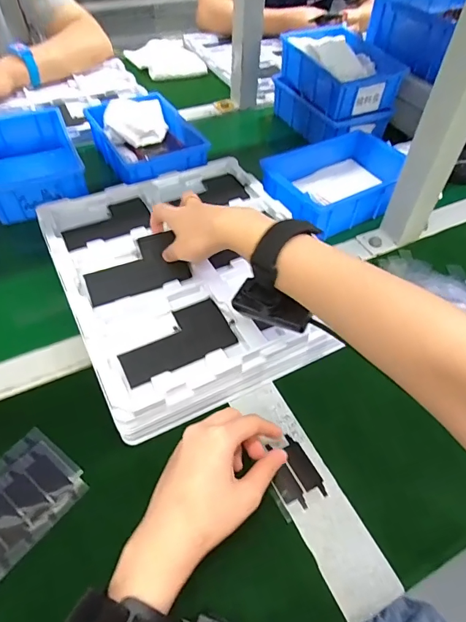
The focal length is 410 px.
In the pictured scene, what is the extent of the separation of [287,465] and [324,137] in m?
0.544

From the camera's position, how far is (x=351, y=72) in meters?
0.672

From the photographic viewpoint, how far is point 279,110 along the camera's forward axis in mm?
773

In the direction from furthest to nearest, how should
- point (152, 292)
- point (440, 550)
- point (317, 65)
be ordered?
1. point (317, 65)
2. point (152, 292)
3. point (440, 550)

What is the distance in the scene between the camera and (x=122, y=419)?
339 mm

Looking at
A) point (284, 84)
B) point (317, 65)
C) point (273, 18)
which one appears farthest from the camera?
point (273, 18)

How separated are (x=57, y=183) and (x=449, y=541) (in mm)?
585

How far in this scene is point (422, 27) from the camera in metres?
0.657

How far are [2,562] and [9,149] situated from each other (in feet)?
1.908

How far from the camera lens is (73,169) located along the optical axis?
0.559 m

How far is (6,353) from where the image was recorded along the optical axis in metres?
0.581

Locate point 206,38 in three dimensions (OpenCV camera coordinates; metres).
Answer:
(-0.064, -0.656, 0.995)

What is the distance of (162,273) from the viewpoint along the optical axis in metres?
0.440

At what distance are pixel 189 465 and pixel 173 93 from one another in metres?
0.858

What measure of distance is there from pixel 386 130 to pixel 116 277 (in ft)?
1.844

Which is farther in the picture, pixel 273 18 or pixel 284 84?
pixel 273 18

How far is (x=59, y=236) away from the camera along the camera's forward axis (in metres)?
0.478

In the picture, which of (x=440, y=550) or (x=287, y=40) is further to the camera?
(x=287, y=40)

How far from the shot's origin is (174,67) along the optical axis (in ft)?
2.887

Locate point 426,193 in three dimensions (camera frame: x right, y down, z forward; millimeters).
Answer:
(232, -141, 496)

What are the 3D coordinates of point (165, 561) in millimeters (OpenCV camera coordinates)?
(-42, 155, 256)

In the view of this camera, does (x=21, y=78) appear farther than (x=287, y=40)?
Yes

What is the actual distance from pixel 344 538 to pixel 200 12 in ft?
3.813
